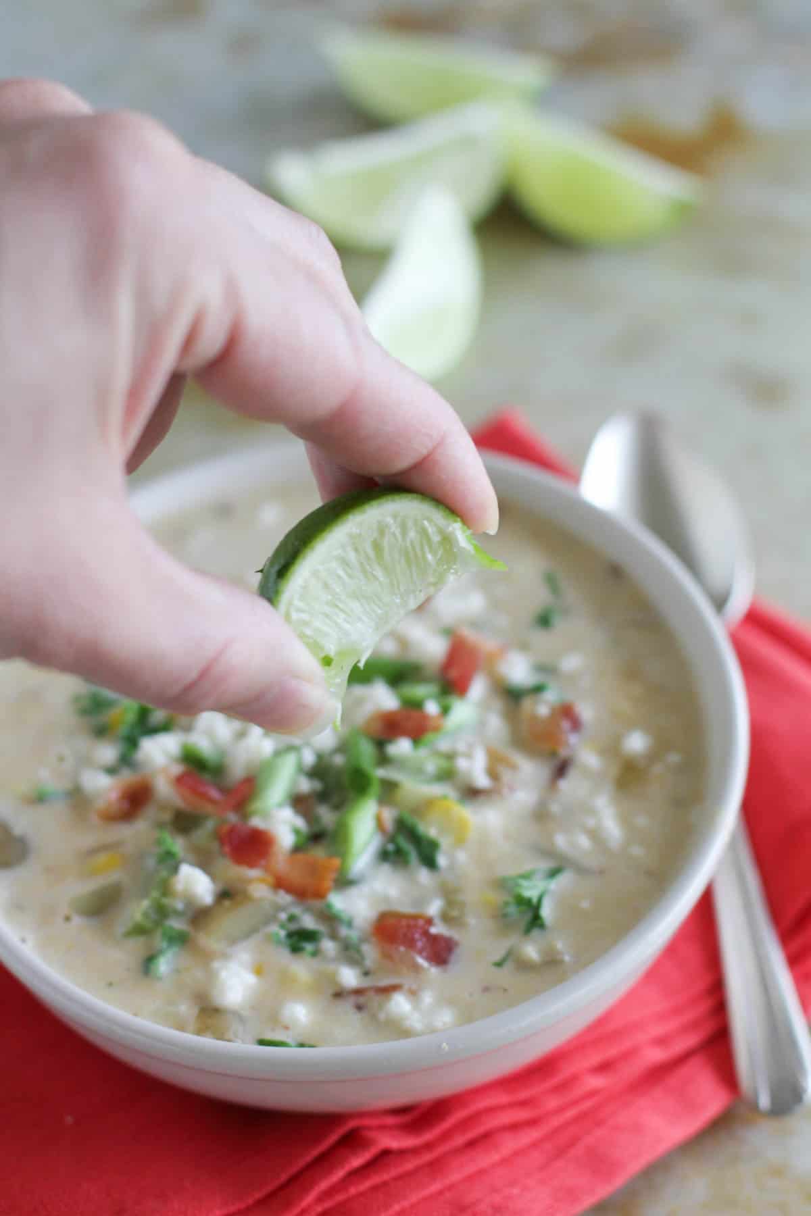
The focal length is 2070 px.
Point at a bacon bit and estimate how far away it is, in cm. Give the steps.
Position in the image: (412, 938)
Endpoints: (374, 925), (453, 951)
Size in pixels = sqrt((453 - 374)^2 + (951 - 925)^2) = 83 px
Physical size ≈ 1.6 cm
Distance = focal length * physical size / size in pixels = 2070 * 1.6 / 83 = 39.9 cm
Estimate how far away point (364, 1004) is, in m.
0.390
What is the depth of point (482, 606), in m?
0.483
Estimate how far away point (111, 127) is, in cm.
30.5
